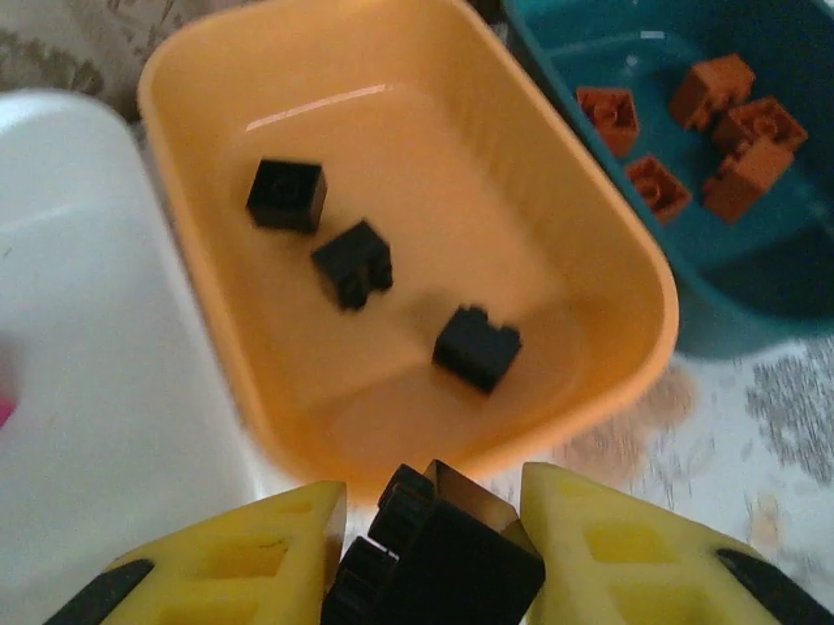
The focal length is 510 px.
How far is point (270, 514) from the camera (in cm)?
7.5
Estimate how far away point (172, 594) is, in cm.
5.8
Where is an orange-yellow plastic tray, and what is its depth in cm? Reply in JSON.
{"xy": [574, 248], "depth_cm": 23.3}
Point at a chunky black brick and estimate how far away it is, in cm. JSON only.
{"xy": [437, 560], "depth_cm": 7.0}
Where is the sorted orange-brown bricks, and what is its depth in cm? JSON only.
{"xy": [710, 91], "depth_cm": 28.2}
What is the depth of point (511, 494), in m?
0.217
